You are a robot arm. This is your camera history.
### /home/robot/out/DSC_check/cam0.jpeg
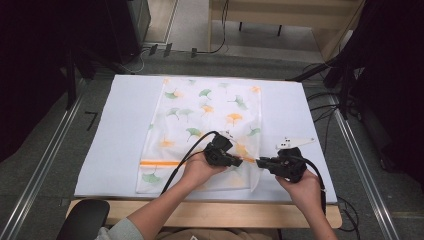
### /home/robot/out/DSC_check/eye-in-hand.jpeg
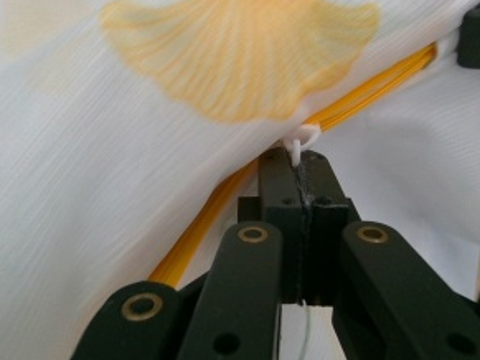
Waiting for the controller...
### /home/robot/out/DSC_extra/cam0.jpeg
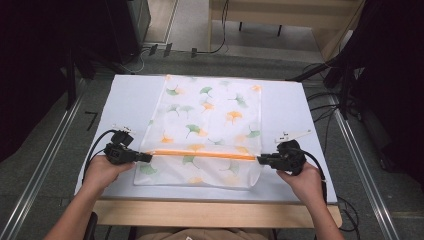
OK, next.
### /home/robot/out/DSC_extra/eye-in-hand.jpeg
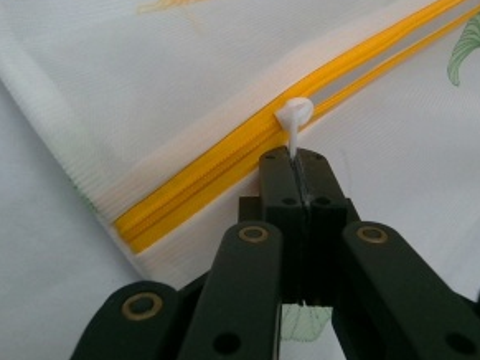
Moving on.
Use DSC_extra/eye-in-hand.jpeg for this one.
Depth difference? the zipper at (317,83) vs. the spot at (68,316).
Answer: That's about 0.038 meters.
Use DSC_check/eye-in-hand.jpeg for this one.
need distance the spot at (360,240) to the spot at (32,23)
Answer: roughly 0.126 meters
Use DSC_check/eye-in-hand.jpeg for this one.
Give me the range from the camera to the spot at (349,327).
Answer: It's 0.074 meters away.
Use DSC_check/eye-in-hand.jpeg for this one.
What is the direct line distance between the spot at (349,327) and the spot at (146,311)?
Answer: About 0.041 meters apart.
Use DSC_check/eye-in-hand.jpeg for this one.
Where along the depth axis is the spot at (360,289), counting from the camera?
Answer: That's 0.065 meters.
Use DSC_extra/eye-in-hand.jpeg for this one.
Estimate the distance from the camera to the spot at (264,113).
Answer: Approximately 0.131 meters.
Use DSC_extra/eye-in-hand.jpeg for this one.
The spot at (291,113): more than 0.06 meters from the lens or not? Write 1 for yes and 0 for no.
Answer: 1
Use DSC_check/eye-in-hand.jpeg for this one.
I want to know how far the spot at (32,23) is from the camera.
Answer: Depth: 0.122 meters.
